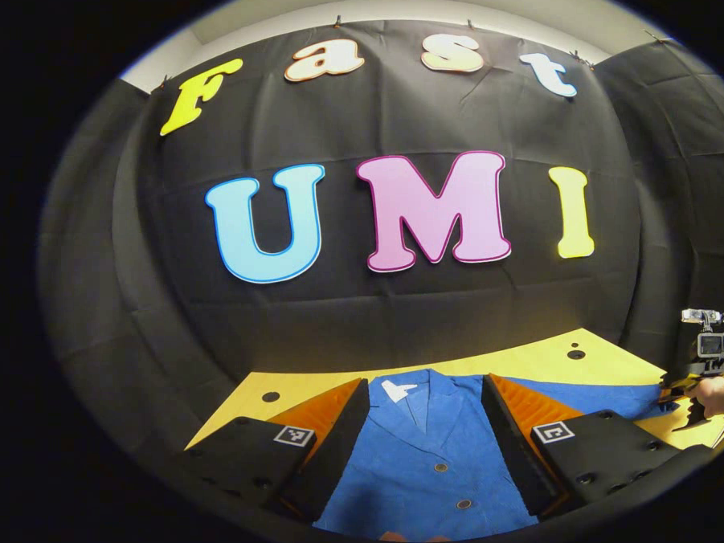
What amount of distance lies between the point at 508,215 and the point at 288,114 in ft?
2.264

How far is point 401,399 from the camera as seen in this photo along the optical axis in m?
0.504

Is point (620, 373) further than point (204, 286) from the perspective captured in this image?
No

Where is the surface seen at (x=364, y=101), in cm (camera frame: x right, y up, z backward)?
(-2.6, 51.6, -55.4)

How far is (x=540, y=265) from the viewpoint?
23.81 inches

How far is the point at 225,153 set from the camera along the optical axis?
60.2cm

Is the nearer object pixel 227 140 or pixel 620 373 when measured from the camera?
pixel 620 373

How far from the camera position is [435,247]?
61.6 cm

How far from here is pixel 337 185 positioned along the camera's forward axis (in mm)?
609

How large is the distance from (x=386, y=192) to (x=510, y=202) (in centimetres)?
33.5

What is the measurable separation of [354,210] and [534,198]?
497mm

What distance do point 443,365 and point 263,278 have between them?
0.560m

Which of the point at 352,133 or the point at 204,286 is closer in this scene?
the point at 352,133

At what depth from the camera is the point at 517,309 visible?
63.6cm

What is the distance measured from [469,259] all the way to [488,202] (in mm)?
180

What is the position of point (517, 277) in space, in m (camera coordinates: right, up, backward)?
(0.425, -0.020, -0.617)

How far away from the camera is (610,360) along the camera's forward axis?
0.389 meters

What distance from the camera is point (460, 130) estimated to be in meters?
0.555

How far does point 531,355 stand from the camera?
1.855 ft

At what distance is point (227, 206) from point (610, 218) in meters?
1.209

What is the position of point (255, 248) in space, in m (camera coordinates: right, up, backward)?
(-0.293, 0.068, -0.654)
